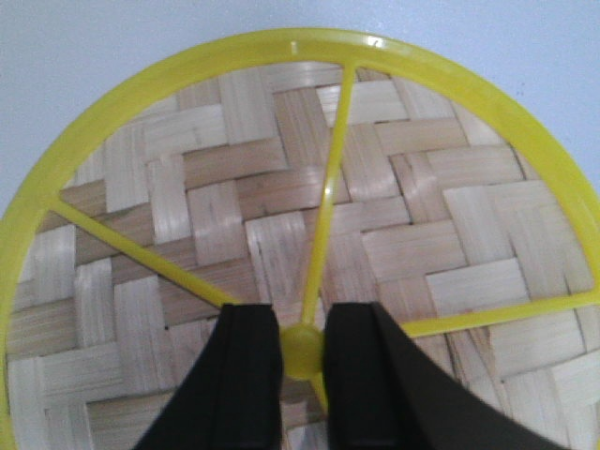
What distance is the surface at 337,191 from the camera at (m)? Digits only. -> 0.146
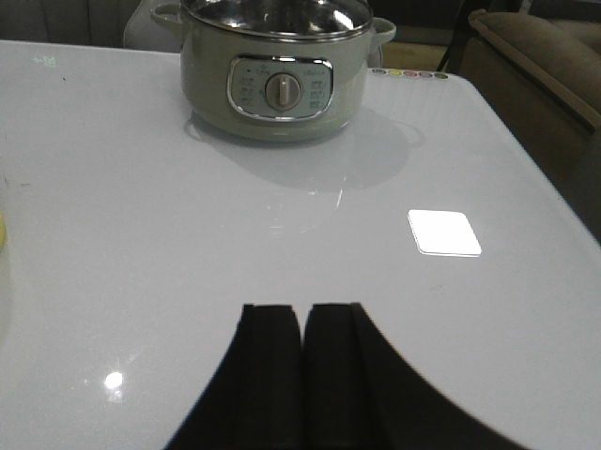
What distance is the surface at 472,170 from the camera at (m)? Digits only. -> 0.599
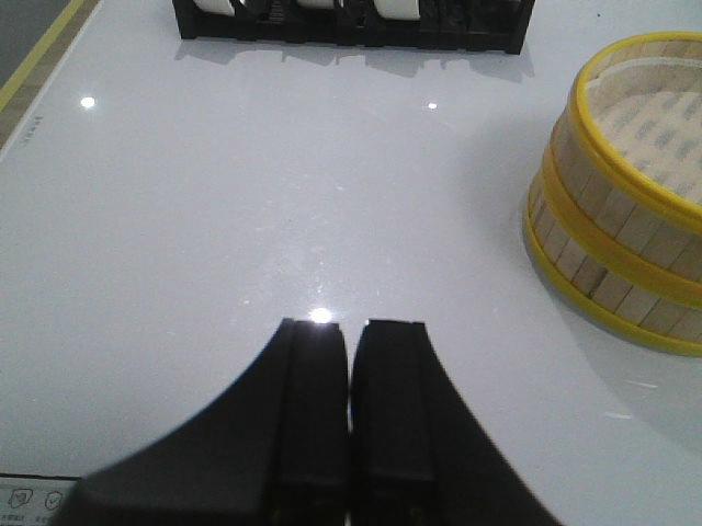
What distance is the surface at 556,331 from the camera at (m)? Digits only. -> 0.400
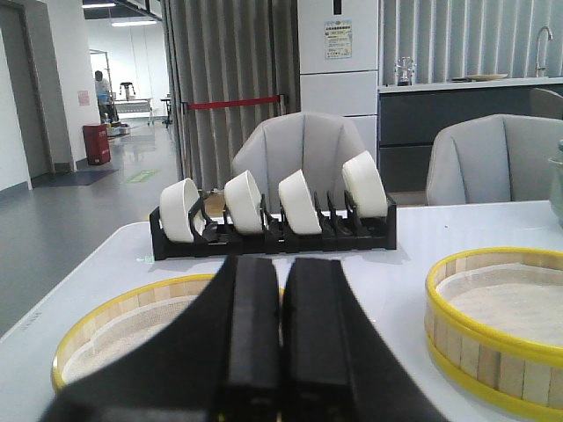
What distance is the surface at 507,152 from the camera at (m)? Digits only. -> 1.099
